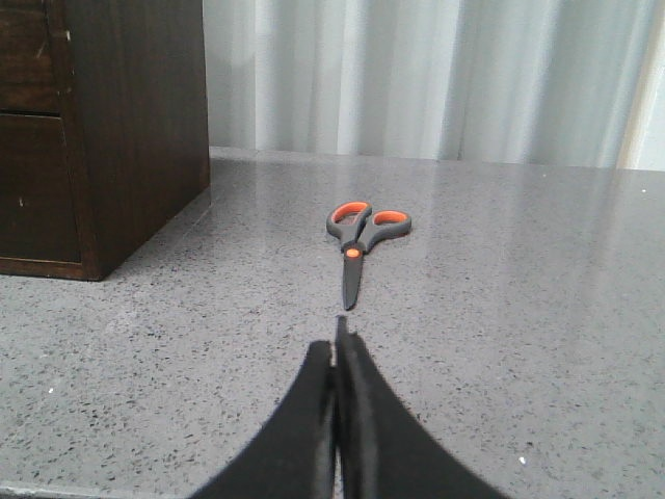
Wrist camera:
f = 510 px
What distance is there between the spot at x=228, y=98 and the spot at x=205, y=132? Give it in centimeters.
I get 23.0cm.

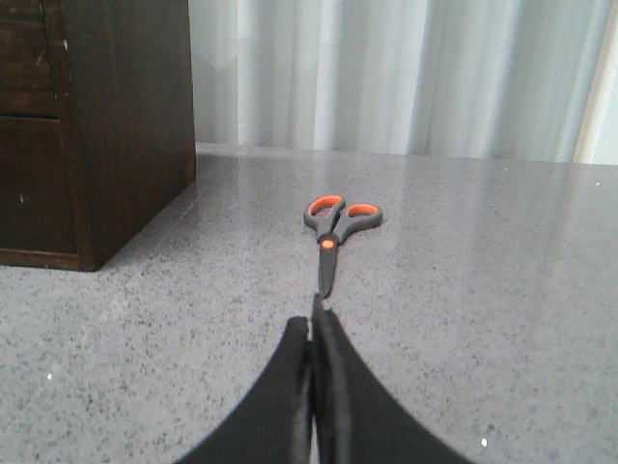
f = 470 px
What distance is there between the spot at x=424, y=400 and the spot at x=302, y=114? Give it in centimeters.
I get 57.8cm.

